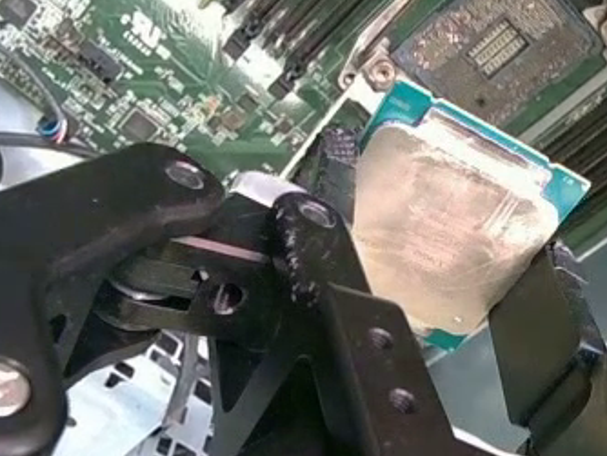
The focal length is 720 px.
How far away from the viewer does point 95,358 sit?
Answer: Looking through the camera, point 95,358 is about 4 inches away.
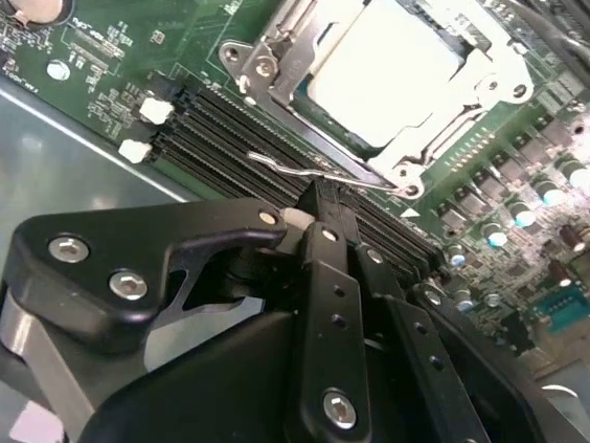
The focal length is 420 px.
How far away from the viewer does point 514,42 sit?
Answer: Looking through the camera, point 514,42 is about 6 inches away.
